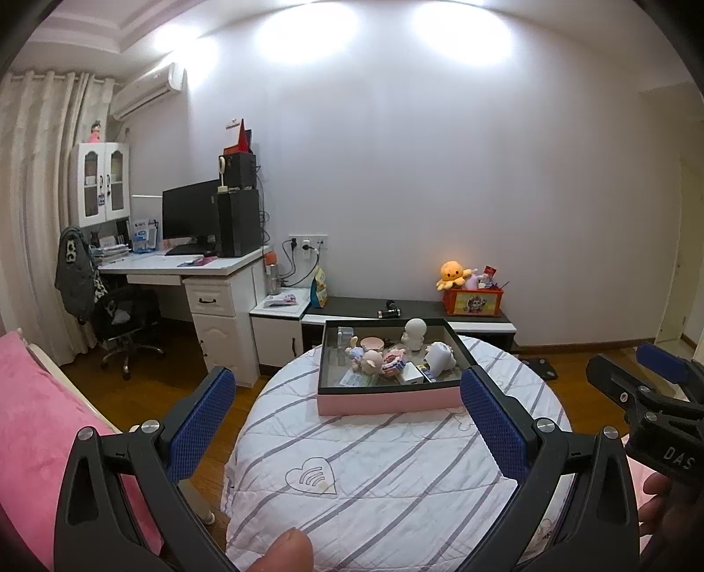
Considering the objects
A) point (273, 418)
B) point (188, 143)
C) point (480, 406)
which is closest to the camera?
point (480, 406)

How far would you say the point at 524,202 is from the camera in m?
1.362

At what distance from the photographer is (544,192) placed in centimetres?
131.2

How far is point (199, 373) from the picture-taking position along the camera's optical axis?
1517mm

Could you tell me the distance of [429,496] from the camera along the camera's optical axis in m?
0.250

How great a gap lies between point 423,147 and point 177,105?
6.097 ft

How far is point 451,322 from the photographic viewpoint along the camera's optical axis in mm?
1359

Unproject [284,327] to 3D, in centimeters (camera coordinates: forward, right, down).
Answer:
(142.7, -32.5, 20.5)

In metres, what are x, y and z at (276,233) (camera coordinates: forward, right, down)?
(1.664, -0.440, -0.353)

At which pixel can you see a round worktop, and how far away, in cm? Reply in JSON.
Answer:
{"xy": [373, 461], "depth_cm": 31.2}

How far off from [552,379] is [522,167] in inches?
54.39

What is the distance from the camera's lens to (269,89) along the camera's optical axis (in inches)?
53.46

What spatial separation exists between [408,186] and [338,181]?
40.6 cm

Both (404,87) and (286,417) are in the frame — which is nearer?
(286,417)

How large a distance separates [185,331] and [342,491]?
2.211 metres

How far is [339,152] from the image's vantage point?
4.756 feet

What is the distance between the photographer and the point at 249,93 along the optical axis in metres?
1.378

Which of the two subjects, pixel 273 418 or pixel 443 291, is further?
pixel 443 291
